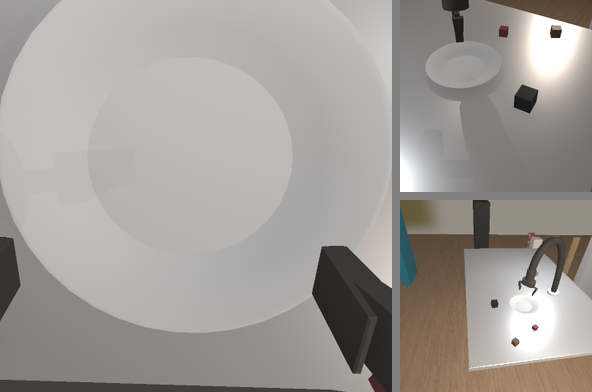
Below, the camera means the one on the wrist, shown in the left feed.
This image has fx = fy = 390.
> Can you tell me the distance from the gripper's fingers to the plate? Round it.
About 5 inches straight-line.
